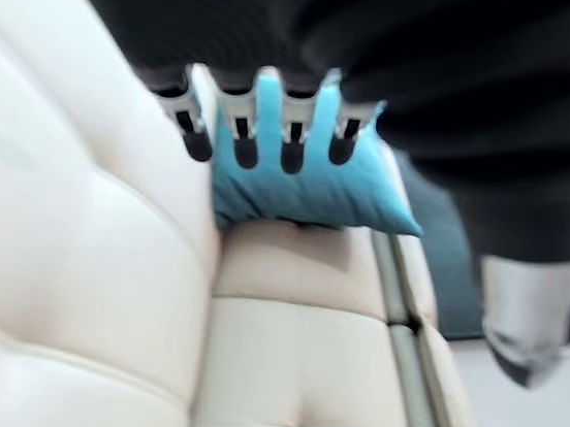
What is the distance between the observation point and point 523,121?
82mm

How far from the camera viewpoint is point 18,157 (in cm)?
23.5

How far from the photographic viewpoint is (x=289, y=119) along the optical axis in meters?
0.181

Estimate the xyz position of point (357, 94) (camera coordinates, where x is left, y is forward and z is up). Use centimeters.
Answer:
(-2.1, 9.2, 3.4)

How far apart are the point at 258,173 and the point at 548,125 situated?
51.0cm

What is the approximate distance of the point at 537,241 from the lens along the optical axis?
0.115m

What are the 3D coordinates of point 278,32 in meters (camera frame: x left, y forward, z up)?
(0.002, 0.085, 0.047)

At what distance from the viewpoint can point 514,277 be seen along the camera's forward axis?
13.6 centimetres

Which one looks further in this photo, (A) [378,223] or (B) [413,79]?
(A) [378,223]

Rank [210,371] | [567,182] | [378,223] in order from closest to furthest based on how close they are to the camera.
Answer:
[567,182] < [210,371] < [378,223]

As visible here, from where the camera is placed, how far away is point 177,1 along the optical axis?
0.081m

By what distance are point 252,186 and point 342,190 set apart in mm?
167

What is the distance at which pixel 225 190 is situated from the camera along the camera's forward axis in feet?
1.876

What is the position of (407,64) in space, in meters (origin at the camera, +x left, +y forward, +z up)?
(-0.030, 0.080, 0.037)

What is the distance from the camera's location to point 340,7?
7.1 cm

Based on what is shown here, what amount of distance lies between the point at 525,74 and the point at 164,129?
1.491 ft

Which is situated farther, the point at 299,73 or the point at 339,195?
the point at 339,195

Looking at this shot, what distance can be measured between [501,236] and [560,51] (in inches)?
3.00

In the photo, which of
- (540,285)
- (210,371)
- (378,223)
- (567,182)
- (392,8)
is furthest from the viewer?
(378,223)

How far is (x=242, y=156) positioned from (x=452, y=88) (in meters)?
0.170

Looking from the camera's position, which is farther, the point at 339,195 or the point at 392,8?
the point at 339,195

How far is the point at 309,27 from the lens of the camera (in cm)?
7.9
